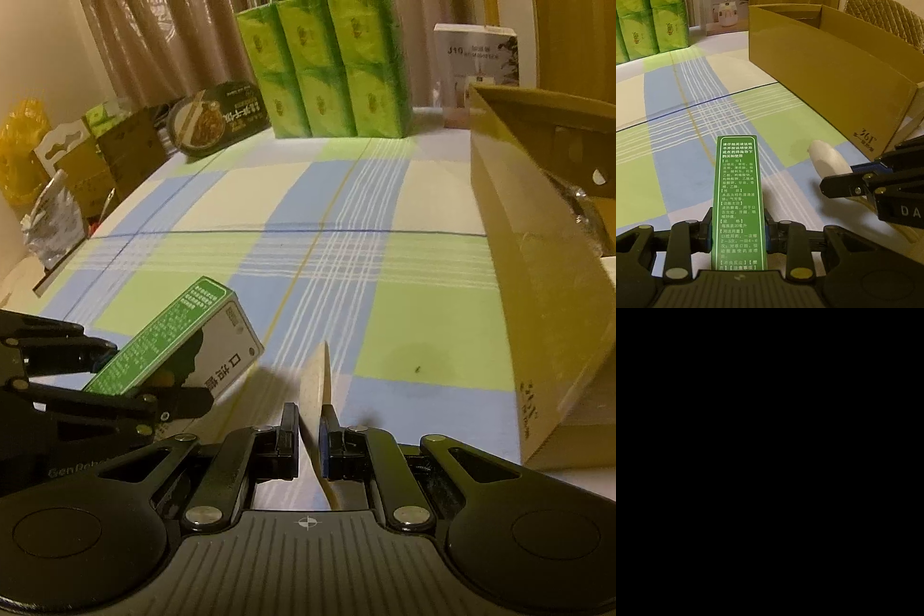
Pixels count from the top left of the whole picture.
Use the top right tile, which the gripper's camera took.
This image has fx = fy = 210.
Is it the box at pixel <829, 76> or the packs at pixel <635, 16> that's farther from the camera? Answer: The packs.
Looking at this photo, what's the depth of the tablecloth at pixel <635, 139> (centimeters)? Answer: 26.4 cm.
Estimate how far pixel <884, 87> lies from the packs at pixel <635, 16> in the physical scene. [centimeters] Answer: 51.8 cm.
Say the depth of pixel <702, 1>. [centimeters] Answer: 45.0 cm.
